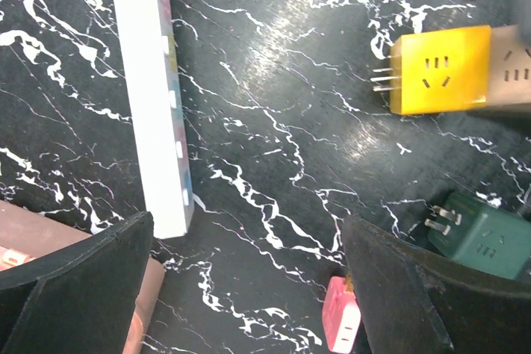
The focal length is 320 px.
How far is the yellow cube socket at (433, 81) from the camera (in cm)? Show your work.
Physical span ≈ 5.9 cm
Endpoints: (429, 32), (436, 112)
Span in the image = √((436 − 429)² + (112 − 32)²) = 80 px
Distance = focal length × physical span ÷ span in the image = 320 × 5.9 ÷ 80 = 23.6 cm
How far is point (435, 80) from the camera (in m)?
0.24
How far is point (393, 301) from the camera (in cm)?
9.6
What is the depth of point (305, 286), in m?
0.36
